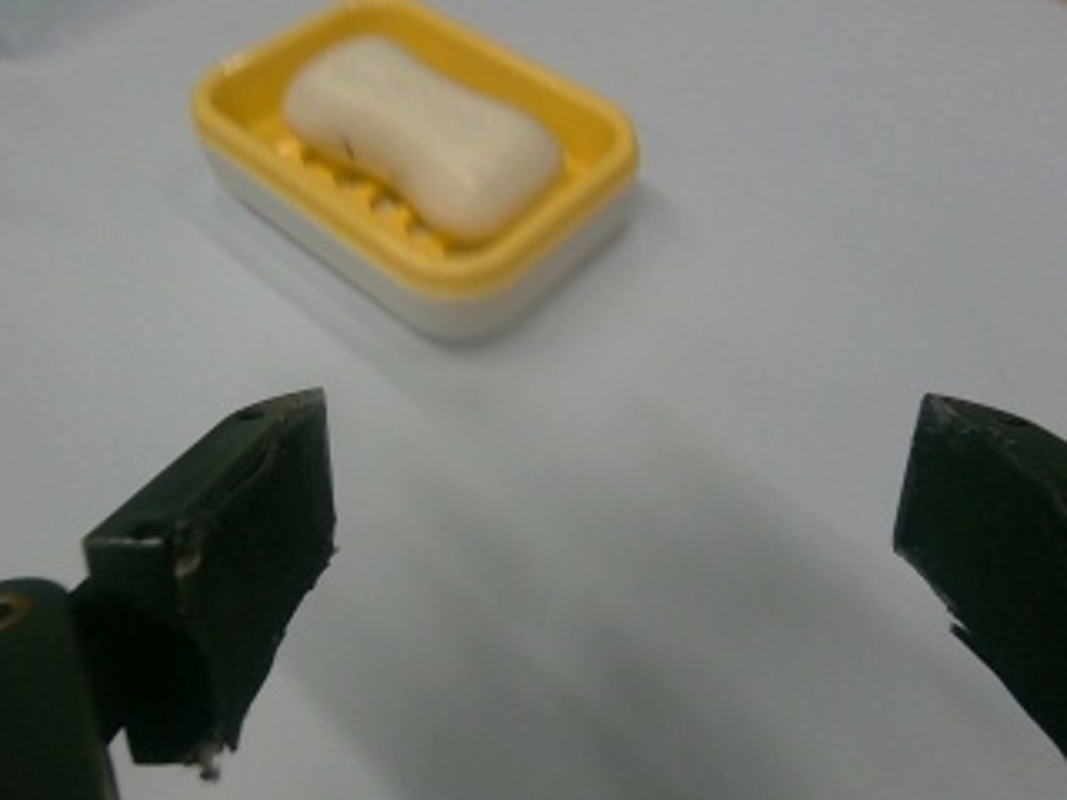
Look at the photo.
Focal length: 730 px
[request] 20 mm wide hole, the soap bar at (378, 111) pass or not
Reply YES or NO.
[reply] NO
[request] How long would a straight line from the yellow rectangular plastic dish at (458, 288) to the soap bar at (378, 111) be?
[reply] 68 mm
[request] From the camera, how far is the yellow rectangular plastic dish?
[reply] 193 mm
